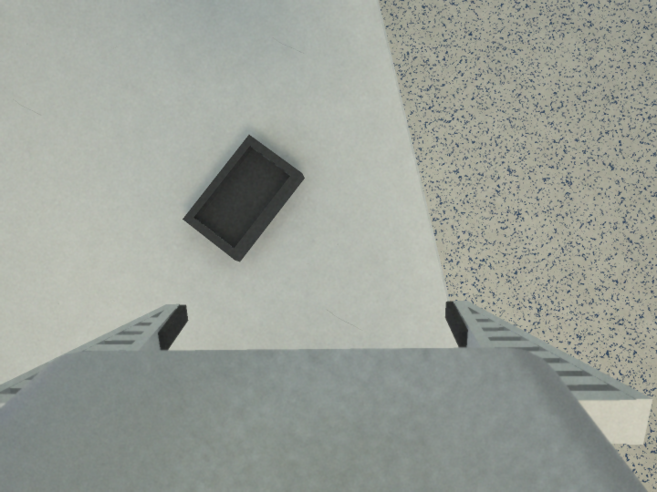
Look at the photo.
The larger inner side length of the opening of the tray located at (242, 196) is 7.2 cm.
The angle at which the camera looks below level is 81°.
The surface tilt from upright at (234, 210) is 90°.
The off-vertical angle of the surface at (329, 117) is 90°.
